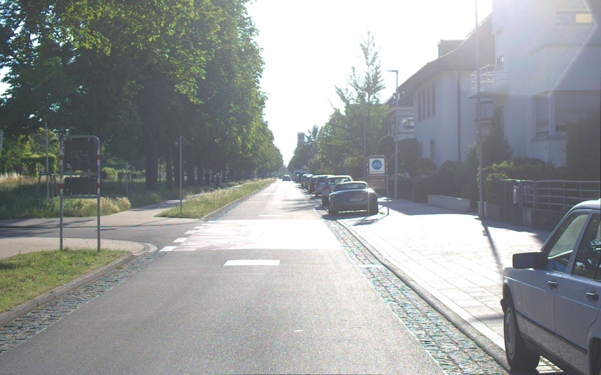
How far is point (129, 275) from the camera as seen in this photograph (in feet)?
55.8

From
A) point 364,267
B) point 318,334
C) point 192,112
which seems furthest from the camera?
point 192,112

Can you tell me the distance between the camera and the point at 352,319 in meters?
11.7

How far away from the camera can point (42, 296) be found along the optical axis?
1335 centimetres

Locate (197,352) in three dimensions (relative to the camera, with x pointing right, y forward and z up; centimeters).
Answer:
(-87, 928, -146)

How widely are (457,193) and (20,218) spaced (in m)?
16.9

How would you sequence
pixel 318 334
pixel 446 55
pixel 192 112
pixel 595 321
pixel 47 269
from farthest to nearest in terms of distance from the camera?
1. pixel 192 112
2. pixel 446 55
3. pixel 47 269
4. pixel 318 334
5. pixel 595 321

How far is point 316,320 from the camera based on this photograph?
449 inches

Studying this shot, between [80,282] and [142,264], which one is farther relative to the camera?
[142,264]

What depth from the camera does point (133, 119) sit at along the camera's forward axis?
50.7m

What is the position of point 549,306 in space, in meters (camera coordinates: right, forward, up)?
(1.69, 7.23, -0.83)

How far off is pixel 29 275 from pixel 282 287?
4.01 m

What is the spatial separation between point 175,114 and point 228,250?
50.0 metres

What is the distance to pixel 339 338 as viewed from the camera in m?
10.1

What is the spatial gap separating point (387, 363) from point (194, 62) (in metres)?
40.8

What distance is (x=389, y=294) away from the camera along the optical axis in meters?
14.2

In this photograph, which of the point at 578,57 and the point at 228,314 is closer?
the point at 228,314

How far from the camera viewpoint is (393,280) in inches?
643

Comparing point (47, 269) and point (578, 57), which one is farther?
point (578, 57)

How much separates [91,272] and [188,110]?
5717cm

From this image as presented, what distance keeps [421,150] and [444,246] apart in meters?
43.1

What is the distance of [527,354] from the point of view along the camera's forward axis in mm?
8147

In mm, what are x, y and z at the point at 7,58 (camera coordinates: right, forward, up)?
(-13875, 51034, 5911)
